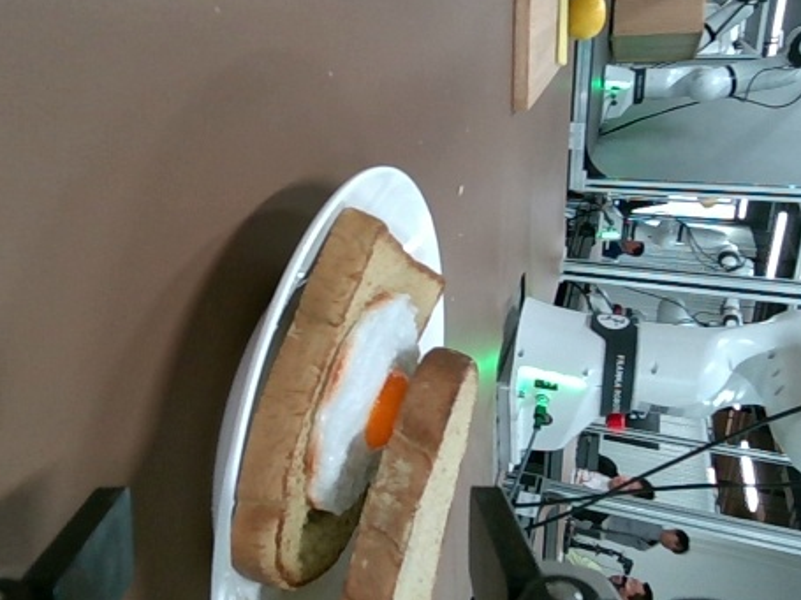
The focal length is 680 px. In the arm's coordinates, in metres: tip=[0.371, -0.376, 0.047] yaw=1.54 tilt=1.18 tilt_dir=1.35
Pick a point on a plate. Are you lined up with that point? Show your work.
Plate: at (236, 437)
Going straight down, the gripper lands at: (114, 461)
Error right in the image ≈ 0.005 m
Error up in the image ≈ 0.013 m
Image right, in the arm's axes = (cos(yaw), sin(yaw)) = (cos(1.54), sin(1.54)) = (0.031, 1.000)
Image up, in the arm's axes = (-sin(yaw), cos(yaw)) = (-1.000, 0.031)
Move = error right * image right + error up * image up = 0.005 * (0.031, 1.000) + 0.013 * (-1.000, 0.031) = (-0.013, 0.005) m
Goal = tip + move = (0.371, -0.376) + (-0.013, 0.005) = (0.358, -0.371) m
Distance to move = sqrt((-0.013)^2 + 0.005^2) = 0.014 m
Lined up (within 0.02 m)? 0.014 < 0.02, so yes
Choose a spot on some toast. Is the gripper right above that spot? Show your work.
Toast: at (303, 386)
Going straight down, the gripper lands at: (114, 461)
Error right in the image ≈ 0.061 m
Error up in the image ≈ 0.000 m
Image right, in the arm's axes = (cos(yaw), sin(yaw)) = (cos(1.54), sin(1.54)) = (0.031, 1.000)
Image up, in the arm's axes = (-sin(yaw), cos(yaw)) = (-1.000, 0.031)
Move = error right * image right + error up * image up = 0.061 * (0.031, 1.000) + 0.000 * (-1.000, 0.031) = (0.002, 0.061) m
Goal = tip + move = (0.371, -0.376) + (0.002, 0.061) = (0.373, -0.315) m
Distance to move = sqrt(0.002^2 + 0.061^2) = 0.061 m
Lined up (within 0.02 m)? 0.061 >= 0.02, so no
